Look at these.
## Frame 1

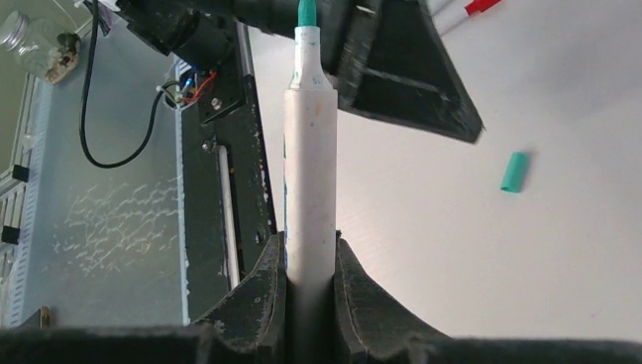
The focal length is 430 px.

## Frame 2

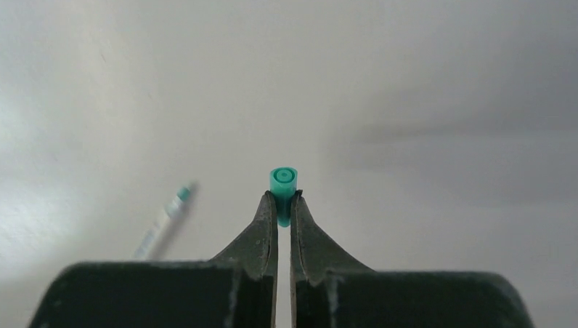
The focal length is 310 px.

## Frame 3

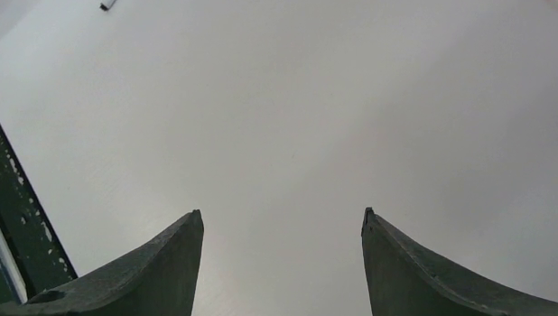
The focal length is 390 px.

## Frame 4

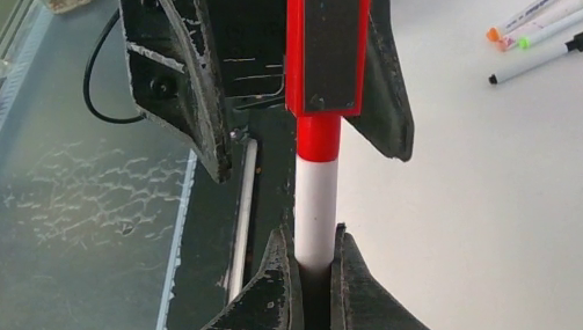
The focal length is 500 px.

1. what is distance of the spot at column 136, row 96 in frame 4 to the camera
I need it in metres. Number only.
0.189
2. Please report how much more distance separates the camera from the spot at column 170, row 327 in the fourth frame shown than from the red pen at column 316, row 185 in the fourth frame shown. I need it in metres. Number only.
0.334
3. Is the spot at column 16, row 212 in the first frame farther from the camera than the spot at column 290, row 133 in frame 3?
yes
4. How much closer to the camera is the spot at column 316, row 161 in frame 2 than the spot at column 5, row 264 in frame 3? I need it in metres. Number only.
0.201
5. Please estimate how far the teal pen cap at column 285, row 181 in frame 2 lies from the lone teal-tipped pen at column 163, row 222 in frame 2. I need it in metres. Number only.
0.120
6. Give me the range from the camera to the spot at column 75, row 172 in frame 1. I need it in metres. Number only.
0.678
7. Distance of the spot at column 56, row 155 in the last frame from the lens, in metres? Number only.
0.643
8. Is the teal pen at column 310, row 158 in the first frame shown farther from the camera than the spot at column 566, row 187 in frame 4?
no
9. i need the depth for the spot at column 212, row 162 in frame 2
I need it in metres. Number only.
0.193
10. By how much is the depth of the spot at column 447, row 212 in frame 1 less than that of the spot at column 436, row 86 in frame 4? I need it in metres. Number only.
0.123
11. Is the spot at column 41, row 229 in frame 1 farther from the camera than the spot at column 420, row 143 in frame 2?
yes
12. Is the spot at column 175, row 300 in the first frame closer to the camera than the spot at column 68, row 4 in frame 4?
yes
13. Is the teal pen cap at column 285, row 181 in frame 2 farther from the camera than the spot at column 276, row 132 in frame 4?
no
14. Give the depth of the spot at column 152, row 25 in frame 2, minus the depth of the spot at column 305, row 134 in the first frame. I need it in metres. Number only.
0.058
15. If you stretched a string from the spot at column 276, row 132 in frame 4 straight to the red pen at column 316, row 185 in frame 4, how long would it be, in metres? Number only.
0.418
